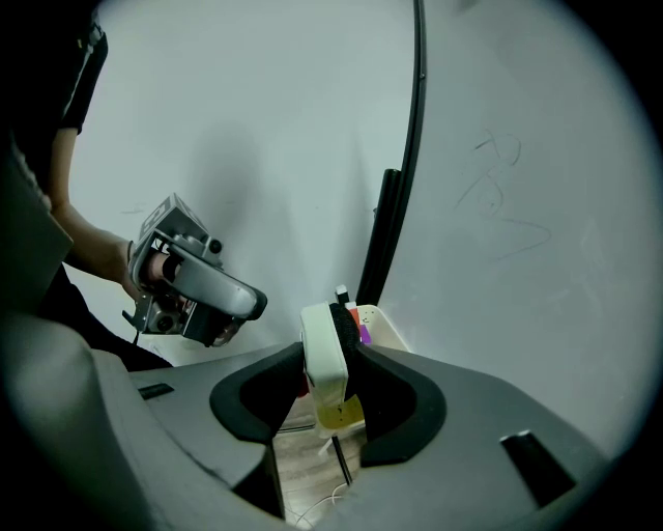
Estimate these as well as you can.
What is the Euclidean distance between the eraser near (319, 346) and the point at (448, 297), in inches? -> 4.0 in
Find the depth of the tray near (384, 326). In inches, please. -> 7.1 in
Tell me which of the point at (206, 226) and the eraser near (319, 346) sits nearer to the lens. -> the eraser near (319, 346)
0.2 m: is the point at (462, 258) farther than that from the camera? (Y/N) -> N
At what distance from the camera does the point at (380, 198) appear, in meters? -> 0.171 m
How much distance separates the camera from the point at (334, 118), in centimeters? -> 46.3 cm
